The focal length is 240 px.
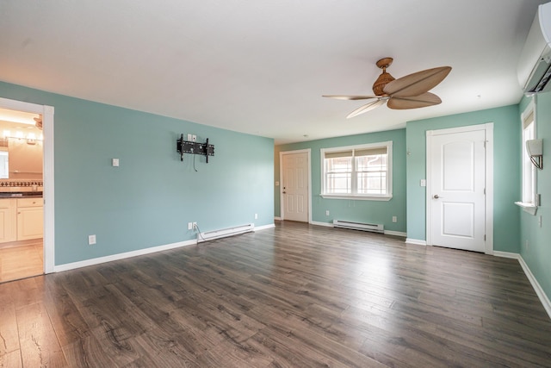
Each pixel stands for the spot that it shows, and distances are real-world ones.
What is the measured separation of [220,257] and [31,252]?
332cm

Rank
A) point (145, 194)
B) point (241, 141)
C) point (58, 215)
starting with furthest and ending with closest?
point (241, 141)
point (145, 194)
point (58, 215)

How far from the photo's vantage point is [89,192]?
3.40m

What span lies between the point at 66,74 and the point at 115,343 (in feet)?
9.08

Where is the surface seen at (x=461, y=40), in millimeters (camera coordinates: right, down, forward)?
(1566, -1208, 1982)

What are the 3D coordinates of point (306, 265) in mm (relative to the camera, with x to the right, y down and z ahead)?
(441, 1167, 3404)

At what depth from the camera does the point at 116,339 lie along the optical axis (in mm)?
1796

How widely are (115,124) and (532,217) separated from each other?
5.80 meters

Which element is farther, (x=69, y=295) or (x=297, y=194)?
(x=297, y=194)

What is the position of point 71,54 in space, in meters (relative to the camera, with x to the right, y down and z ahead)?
(-1.91, -1.20, 2.20)

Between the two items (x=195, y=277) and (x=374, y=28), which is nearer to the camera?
(x=374, y=28)

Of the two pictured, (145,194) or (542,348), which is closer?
(542,348)

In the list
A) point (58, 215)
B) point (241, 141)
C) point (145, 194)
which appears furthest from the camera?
point (241, 141)

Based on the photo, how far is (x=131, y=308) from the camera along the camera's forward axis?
224cm

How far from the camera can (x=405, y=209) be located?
5.27 meters

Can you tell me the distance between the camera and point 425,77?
1.83 meters

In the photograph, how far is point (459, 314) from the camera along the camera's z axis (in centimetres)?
212

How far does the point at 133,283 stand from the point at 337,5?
341 cm

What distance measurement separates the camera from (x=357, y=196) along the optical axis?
5973 millimetres

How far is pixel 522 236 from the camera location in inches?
138

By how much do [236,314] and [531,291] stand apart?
315cm

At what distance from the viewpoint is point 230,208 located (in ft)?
17.6

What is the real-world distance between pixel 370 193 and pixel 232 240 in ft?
11.6
